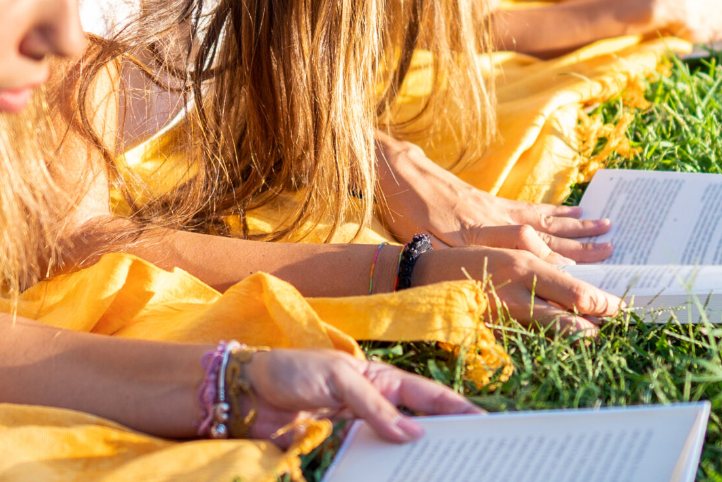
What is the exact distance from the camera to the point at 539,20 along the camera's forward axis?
3.70 metres

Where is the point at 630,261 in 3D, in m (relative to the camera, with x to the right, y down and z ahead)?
(0.47, 0.04, 2.52)

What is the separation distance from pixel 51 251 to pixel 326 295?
1.55 feet

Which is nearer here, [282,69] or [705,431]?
[705,431]

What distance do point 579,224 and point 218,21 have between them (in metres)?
0.76

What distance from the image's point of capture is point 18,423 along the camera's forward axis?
212cm

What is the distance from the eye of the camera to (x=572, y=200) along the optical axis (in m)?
3.02

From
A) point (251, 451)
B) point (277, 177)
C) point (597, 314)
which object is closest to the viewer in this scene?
point (251, 451)

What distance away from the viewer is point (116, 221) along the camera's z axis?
258cm

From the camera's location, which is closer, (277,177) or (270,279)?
(270,279)

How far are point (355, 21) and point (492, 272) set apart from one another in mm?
549

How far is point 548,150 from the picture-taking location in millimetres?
3057

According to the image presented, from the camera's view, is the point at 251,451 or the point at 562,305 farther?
the point at 562,305

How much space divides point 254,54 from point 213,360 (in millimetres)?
733

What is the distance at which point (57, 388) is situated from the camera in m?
2.17

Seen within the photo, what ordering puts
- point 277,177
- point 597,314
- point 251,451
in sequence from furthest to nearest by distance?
point 277,177
point 597,314
point 251,451

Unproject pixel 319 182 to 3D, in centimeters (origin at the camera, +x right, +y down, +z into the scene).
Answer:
(-8, -11, 266)

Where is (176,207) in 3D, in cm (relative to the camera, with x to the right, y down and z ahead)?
(-35, -6, 271)

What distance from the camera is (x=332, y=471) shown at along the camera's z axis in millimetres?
1929

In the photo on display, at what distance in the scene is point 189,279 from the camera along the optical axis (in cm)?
251

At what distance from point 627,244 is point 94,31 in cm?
101

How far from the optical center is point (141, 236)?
2579mm

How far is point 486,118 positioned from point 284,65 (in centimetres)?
61
